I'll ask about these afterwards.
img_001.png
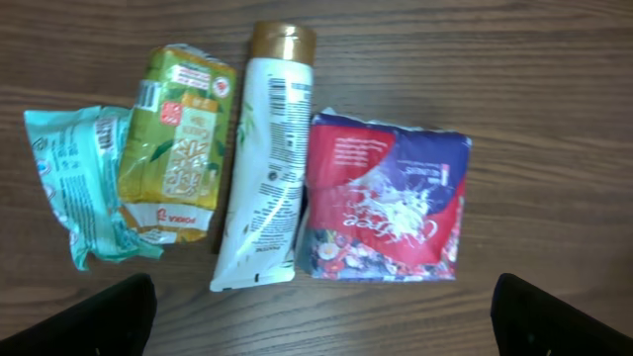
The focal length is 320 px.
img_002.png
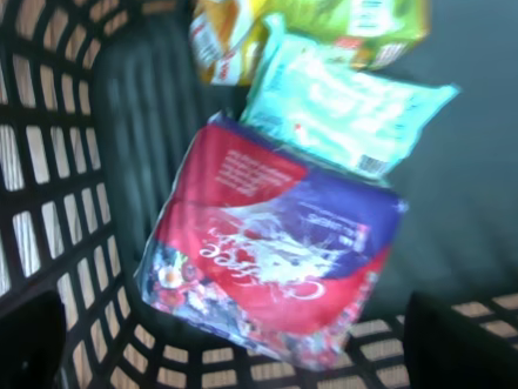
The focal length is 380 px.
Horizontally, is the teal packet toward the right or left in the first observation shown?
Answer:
left
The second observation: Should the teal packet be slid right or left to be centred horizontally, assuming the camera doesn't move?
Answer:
left
